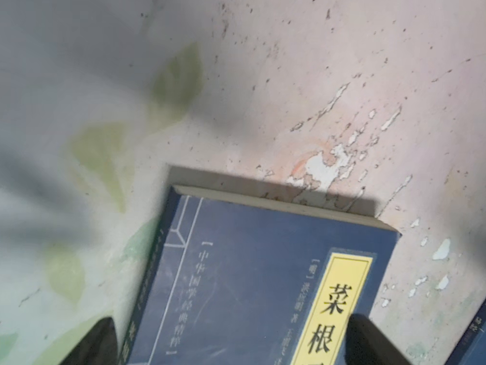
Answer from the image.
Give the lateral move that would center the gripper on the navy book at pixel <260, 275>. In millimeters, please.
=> Right 14 mm
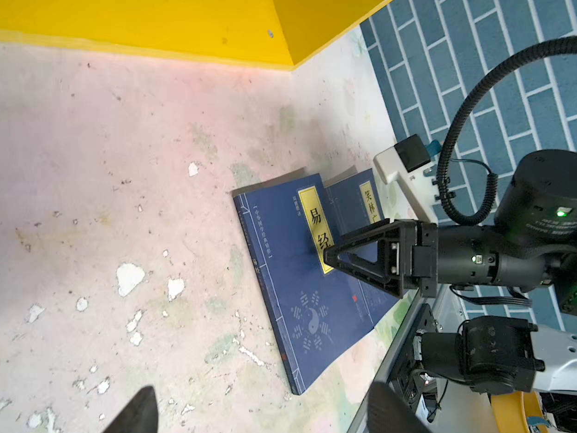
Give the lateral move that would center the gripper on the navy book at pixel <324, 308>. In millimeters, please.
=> Right 72 mm
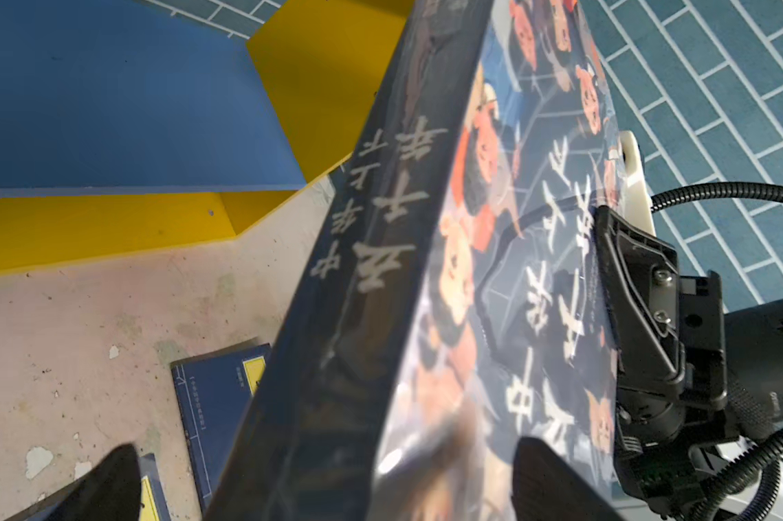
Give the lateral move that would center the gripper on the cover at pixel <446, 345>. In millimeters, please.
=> Right 24 mm
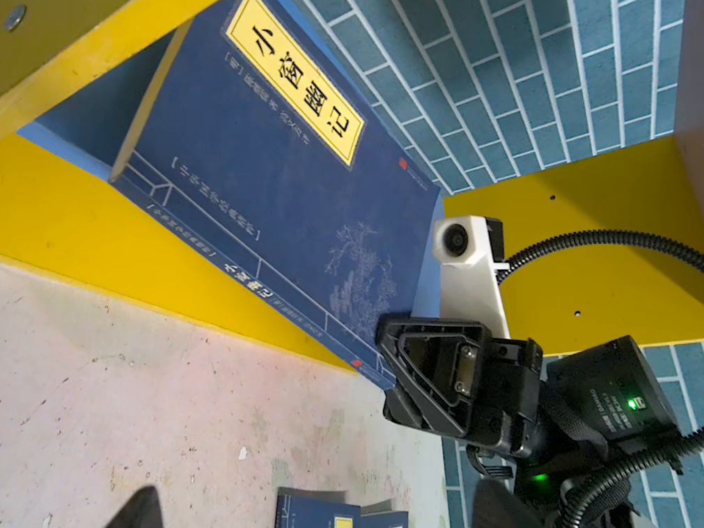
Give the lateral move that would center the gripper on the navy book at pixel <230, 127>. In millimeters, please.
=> Left 36 mm
